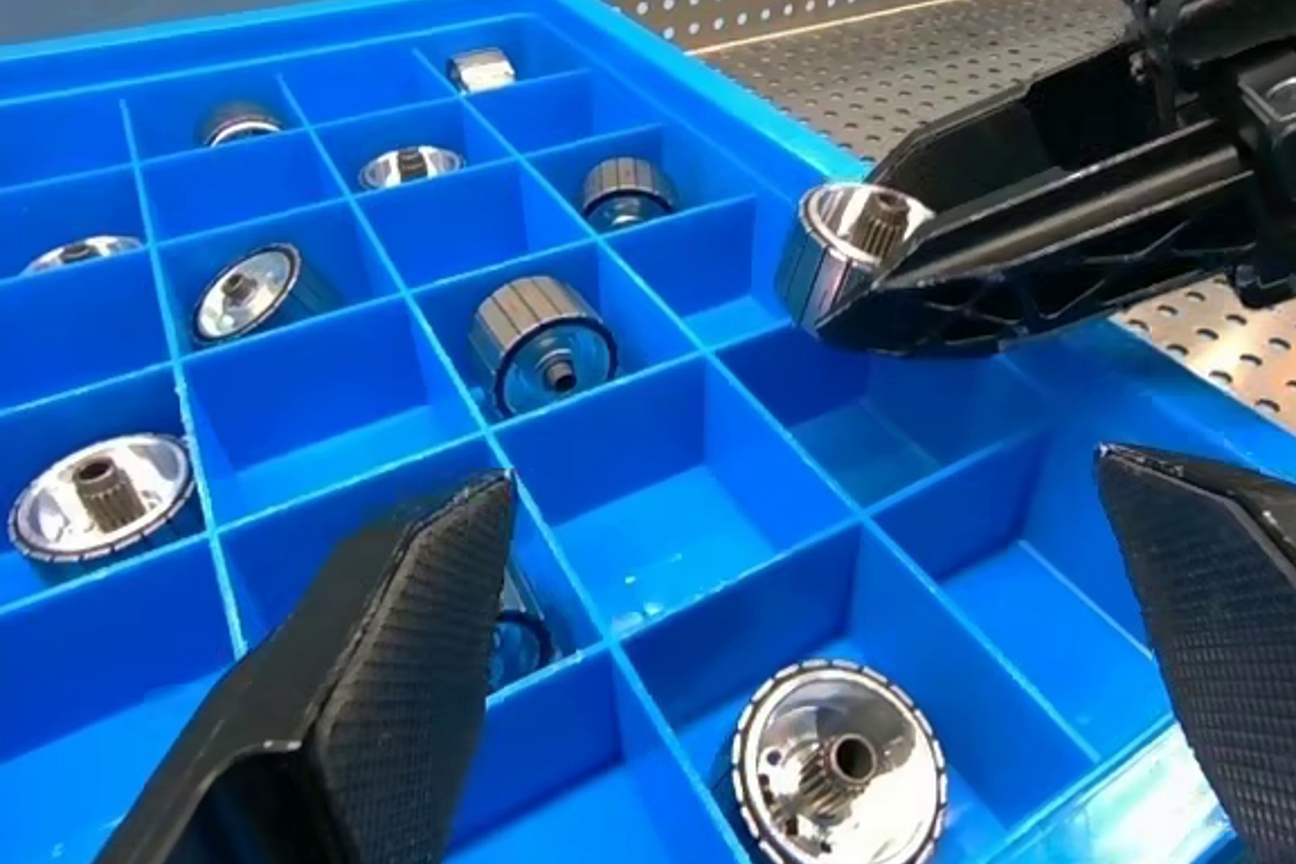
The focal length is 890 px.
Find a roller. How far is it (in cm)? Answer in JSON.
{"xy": [838, 790], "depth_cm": 13.8}
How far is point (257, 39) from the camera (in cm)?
29.9
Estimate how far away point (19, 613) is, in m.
0.147
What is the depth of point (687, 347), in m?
0.202
